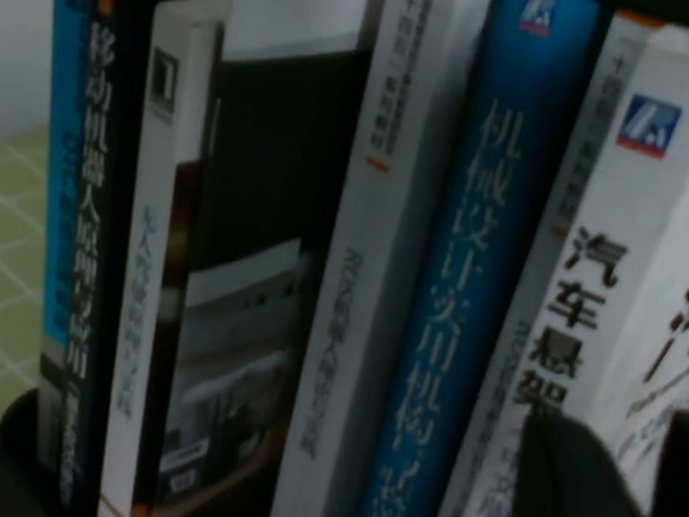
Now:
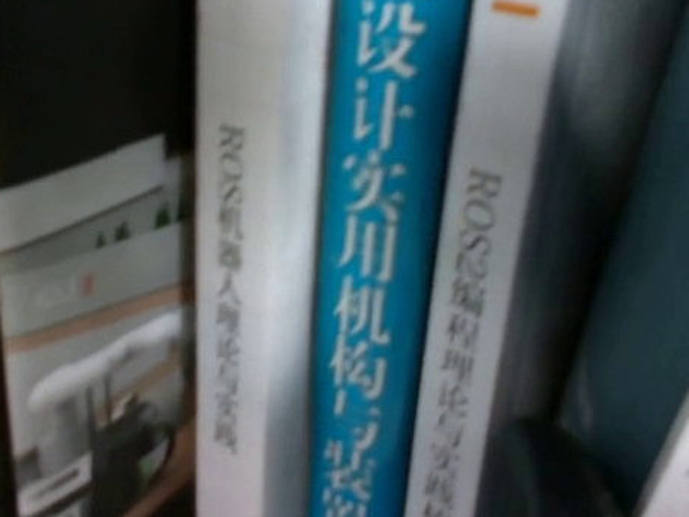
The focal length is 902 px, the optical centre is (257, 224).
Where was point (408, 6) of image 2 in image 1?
[490, 209]
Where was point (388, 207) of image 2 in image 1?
[455, 325]
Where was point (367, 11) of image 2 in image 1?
[463, 203]
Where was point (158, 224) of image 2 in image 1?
[284, 294]
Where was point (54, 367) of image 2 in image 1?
[202, 382]
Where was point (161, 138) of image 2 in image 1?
[298, 241]
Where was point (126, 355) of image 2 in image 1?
[245, 377]
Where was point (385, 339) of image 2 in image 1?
[437, 409]
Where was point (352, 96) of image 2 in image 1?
[444, 250]
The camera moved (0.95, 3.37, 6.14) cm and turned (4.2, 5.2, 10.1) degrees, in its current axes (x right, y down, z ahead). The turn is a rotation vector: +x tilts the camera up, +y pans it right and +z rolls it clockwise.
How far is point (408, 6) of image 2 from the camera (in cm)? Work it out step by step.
Match in image 1: (490, 209)
Lens distortion: small
Corrected for the turn = (490, 209) rotated by (-4.2, -5.2, -10.1) degrees = (404, 242)
Parallax in y = 242 - 6 = 236 px
Pixels from centre = 242 - 224 = 18 px
Depth = (focal length * move down - pixels from centre * move ahead) / parallax = (902 * 3.37 - 18 * 6.14) / 236 = (3039.74 - 110.52) / 236 = 2929.22 / 236 = 12.4 cm
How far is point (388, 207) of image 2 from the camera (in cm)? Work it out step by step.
Match in image 1: (455, 325)
Lens distortion: small
Corrected for the turn = (455, 325) rotated by (-4.2, -5.2, -10.1) degrees = (393, 361)
Parallax in y = 361 - 207 = 154 px
Pixels from centre = 361 - 224 = 137 px
Depth = (focal length * move down - pixels from centre * move ahead) / parallax = (902 * 3.37 - 137 * 6.14) / 154 = (3039.74 - 841.18) / 154 = 2198.56 / 154 = 14.3 cm
